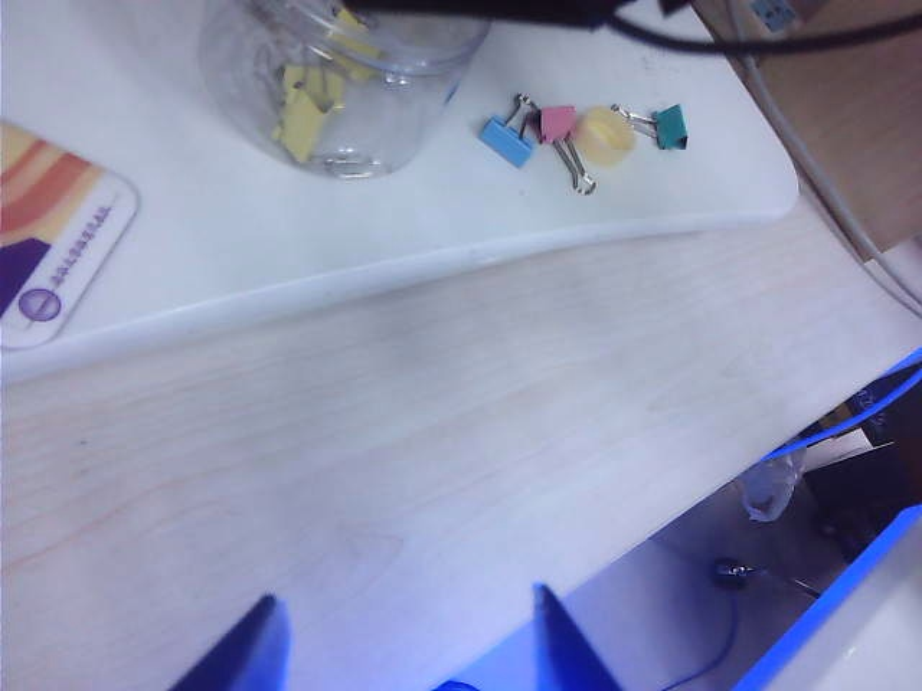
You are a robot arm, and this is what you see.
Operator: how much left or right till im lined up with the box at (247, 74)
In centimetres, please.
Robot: Left 8.4 centimetres.
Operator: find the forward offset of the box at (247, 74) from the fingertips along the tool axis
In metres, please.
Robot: 0.221 metres.
